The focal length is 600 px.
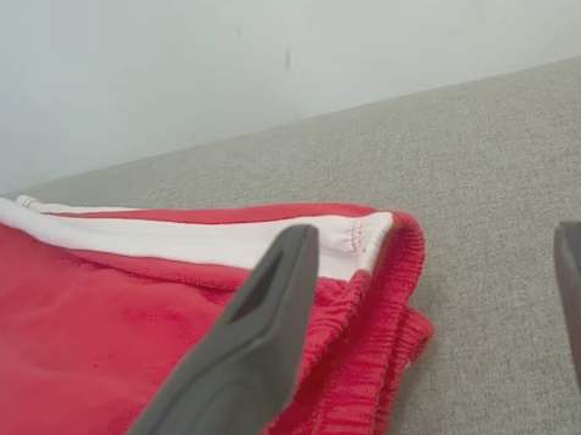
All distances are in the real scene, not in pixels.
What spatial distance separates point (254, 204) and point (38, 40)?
0.36 meters

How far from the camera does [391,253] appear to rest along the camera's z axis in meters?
0.20

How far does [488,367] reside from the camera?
0.608ft

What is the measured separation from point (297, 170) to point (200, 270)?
12.1 cm

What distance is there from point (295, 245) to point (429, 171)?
0.20 metres

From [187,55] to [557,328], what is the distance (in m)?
0.46

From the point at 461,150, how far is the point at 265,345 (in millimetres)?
236

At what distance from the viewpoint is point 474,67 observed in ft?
1.70

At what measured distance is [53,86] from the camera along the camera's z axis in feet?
2.01

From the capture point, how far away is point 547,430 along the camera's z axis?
0.529 ft

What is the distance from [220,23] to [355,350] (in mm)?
426

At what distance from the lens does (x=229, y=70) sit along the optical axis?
22.41 inches

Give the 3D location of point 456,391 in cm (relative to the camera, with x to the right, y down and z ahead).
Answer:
(5.2, 5.6, 18.3)

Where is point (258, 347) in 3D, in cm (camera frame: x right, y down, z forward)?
(-0.4, 1.7, 8.4)

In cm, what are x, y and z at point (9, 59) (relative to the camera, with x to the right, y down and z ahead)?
(-24.6, -14.3, 60.5)

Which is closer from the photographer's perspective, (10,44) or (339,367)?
(339,367)

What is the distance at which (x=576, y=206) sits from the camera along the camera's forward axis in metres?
0.23

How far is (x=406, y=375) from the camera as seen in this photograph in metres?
0.20

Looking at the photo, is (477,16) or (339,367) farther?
(477,16)

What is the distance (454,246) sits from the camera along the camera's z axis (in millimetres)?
236
